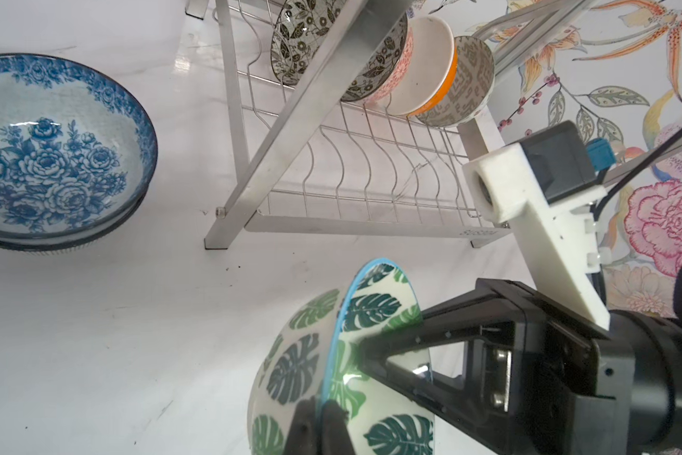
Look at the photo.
### Up or down relative to the camera picture to get the arm pointing at the blue-and-white bowl at pixel x=25, y=152?
Up

### how far do I still have to push forward to be even with the blue-and-white bowl at pixel x=25, y=152
16.2 centimetres

### side-to-side offset of the blue-and-white bowl at pixel x=25, y=152 from fingertips
19.2 centimetres to the left

